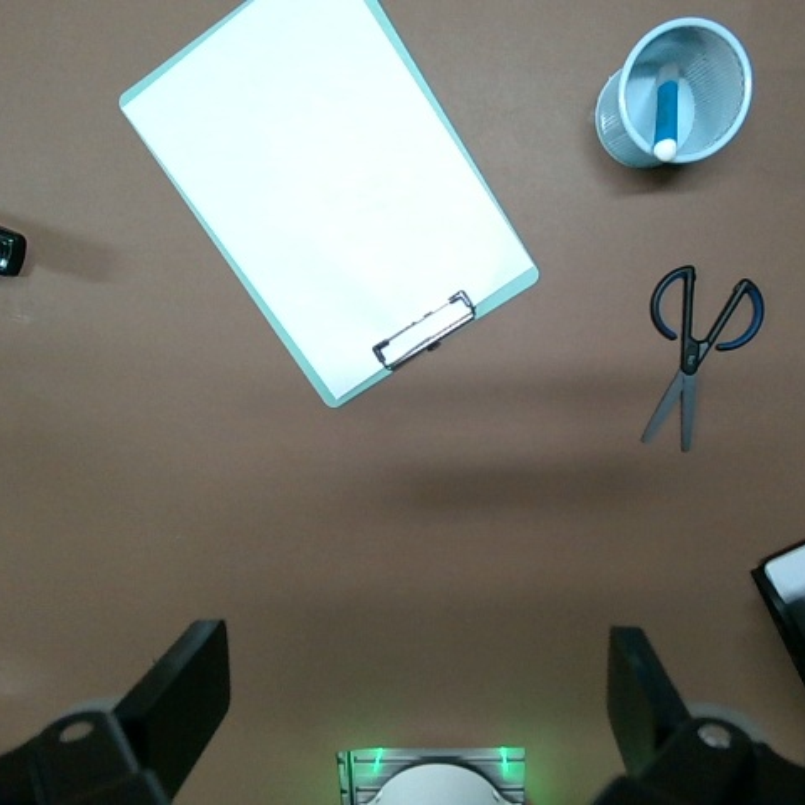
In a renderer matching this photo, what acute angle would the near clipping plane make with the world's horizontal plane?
15 deg

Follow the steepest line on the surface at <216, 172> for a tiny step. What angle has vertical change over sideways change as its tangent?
0 deg

